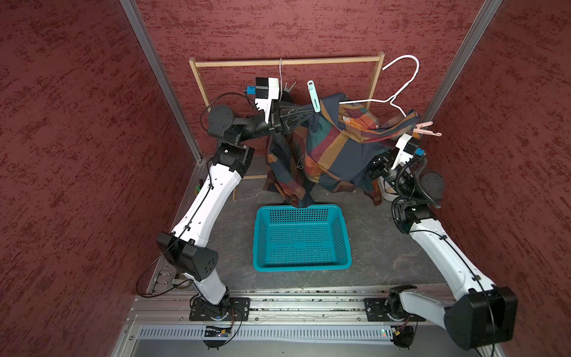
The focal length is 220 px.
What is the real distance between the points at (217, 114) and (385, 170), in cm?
42.8
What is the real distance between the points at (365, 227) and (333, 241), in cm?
17.0
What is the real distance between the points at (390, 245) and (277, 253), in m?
0.477
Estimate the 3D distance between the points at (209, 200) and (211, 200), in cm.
0.4
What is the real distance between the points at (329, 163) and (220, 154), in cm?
27.2
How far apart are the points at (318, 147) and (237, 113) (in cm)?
20.5
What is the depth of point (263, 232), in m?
0.897
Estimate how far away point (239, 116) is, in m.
0.455
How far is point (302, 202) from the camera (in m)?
0.841
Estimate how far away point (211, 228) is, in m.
0.479
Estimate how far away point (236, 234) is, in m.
0.939
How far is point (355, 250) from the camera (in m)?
0.896
